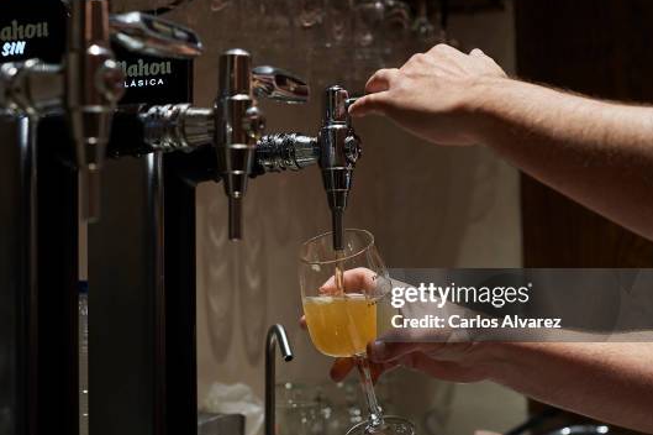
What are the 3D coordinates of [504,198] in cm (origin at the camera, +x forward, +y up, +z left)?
(381, 7, -62)

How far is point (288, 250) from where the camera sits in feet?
9.20

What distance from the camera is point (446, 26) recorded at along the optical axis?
145 inches

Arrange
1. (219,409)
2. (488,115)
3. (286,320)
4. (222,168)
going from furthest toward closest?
(286,320) > (219,409) > (488,115) > (222,168)

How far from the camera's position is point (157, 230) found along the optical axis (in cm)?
111

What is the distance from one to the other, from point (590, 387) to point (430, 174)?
2214 millimetres

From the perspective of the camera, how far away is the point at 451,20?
12.5ft

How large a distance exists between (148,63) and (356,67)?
3.93ft

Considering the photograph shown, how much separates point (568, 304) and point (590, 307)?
6.9 inches

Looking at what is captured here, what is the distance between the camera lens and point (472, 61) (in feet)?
3.95

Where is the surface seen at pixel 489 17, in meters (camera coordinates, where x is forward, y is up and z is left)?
(3.78, 0.69, -0.56)

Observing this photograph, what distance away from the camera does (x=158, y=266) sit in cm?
111

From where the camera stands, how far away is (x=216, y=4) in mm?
1799

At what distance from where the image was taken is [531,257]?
12.1 ft

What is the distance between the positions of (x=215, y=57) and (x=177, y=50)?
5.09 ft

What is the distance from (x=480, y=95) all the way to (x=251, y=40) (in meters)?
0.96

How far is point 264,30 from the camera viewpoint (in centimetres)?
197

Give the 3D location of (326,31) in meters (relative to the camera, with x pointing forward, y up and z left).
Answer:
(2.11, 0.36, 0.00)

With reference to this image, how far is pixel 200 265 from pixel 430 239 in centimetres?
159

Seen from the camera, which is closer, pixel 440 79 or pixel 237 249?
pixel 440 79

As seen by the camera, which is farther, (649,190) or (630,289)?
(630,289)

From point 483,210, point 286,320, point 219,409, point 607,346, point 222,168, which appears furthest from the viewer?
point 483,210

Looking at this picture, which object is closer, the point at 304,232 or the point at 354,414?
the point at 354,414
